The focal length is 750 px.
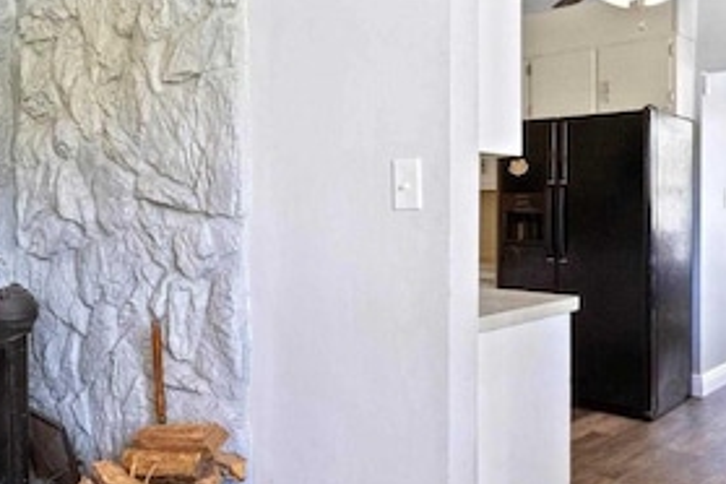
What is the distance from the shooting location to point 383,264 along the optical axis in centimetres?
185

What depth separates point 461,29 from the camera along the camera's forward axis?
1710 millimetres

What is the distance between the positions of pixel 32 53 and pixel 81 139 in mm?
586

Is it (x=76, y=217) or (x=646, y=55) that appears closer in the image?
(x=76, y=217)

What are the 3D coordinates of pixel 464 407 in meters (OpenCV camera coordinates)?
(0.22, 0.37, 1.78)

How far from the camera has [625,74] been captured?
452 cm

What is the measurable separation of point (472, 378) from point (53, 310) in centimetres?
185

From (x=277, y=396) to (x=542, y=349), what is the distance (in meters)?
0.73

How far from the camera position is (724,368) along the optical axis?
16.8 feet

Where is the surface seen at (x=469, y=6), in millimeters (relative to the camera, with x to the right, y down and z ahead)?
(232, -538, 1728)

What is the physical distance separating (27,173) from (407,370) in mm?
2001

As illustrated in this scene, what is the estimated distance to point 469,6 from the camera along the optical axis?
1.73 metres

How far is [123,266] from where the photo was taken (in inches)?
99.7

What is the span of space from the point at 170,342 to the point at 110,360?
0.39 metres

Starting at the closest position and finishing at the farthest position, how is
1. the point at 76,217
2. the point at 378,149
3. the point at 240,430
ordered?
1. the point at 378,149
2. the point at 240,430
3. the point at 76,217

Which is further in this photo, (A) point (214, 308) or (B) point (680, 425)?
(B) point (680, 425)

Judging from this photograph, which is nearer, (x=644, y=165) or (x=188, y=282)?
(x=188, y=282)

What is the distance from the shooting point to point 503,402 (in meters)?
1.98

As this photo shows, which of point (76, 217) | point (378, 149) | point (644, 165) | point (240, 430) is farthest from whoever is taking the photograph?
point (644, 165)

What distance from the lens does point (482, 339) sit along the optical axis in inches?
74.1

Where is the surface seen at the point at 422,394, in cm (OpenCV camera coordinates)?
(13, 35, 180)

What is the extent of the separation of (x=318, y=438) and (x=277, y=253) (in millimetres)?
509

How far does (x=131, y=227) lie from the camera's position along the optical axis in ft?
8.14
